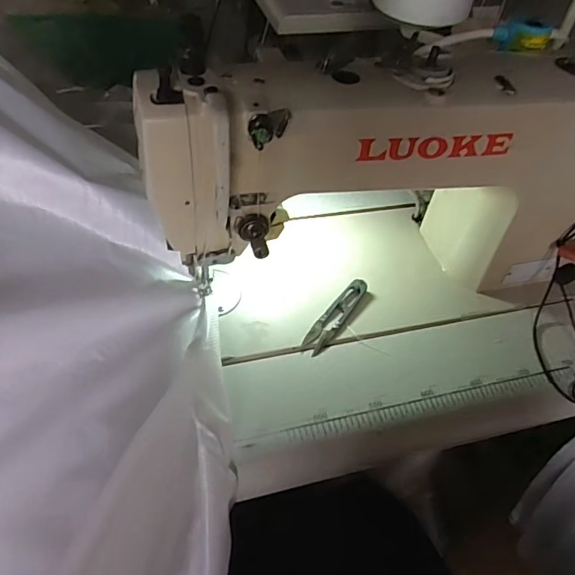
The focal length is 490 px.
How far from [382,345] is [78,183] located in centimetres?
32.2

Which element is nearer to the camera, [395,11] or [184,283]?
[184,283]

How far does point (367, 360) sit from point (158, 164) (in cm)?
25.7

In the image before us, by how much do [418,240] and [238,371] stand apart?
0.920 feet

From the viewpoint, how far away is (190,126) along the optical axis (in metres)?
0.321

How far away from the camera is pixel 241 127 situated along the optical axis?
12.90 inches

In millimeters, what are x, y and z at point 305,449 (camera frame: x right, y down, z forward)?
(15, 134, 408)

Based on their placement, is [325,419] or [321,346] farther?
[321,346]

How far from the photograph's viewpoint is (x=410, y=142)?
0.366 metres

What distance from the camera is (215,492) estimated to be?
0.366 meters

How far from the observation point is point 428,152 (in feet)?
1.233

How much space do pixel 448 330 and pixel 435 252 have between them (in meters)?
0.115

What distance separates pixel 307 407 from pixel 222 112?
253 millimetres

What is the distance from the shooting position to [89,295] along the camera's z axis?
439 mm

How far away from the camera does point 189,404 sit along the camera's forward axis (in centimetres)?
37.2

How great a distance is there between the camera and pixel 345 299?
50.4 centimetres

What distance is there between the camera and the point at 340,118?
343mm

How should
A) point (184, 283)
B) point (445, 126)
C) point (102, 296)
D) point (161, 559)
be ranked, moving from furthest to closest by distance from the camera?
point (184, 283) > point (102, 296) > point (445, 126) > point (161, 559)

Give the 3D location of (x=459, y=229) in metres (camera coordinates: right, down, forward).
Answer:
(0.184, -0.062, 0.528)

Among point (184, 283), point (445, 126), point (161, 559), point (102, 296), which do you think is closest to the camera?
point (161, 559)

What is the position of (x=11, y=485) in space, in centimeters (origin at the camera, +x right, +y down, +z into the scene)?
(-19.4, 13.9, 34.7)

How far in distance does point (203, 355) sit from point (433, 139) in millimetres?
251

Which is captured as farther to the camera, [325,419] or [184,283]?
[184,283]
